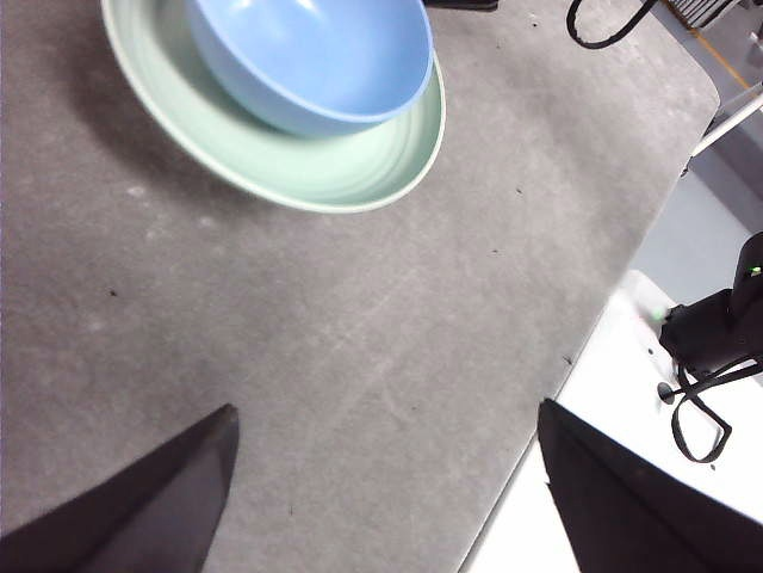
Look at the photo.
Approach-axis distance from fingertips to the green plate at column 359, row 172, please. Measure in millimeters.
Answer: 279 mm
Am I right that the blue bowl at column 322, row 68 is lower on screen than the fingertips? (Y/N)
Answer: N
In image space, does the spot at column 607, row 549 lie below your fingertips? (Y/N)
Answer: Y
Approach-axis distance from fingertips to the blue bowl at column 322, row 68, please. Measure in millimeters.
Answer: 309 mm
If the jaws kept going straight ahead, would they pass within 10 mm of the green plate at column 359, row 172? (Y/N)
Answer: N
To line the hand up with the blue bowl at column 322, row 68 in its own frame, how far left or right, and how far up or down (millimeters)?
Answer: left by 49 mm, up by 81 mm
